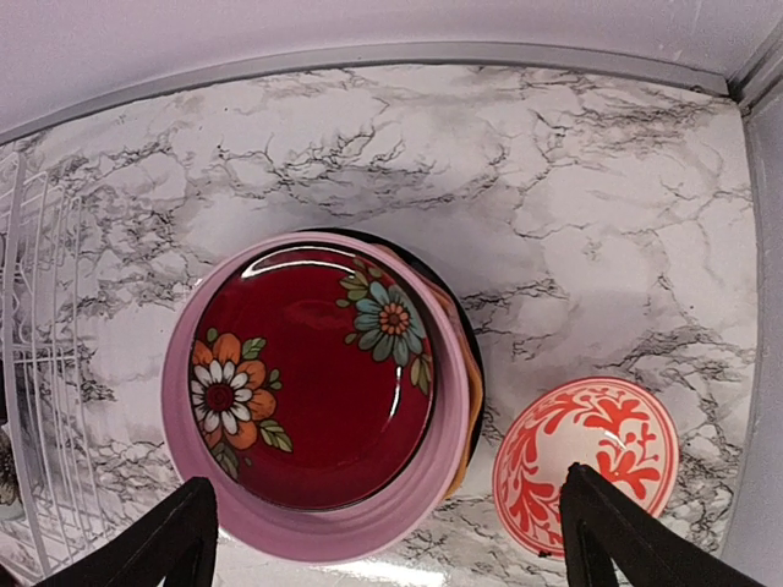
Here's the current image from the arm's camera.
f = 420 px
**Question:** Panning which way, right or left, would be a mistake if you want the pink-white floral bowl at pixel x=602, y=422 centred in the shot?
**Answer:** left

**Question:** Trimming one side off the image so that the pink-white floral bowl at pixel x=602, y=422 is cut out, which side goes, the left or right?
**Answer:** right

